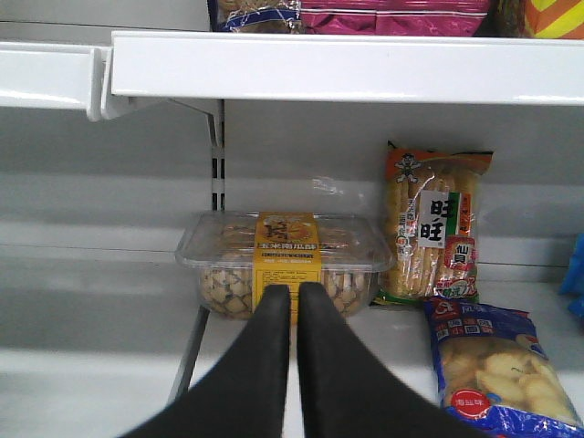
[request] tell me up or down in the wrist image to point at the biscuit bag at (499,385)
[reply] Direction: down.
[request] What is the remaining forward travel for the fingers to reach the biscuit bag at (499,385)?
[reply] About 20.3 cm along the axis.
[request] Gripper needs to go left or right to reach the biscuit bag at (499,385)?
[reply] Right for the biscuit bag at (499,385).
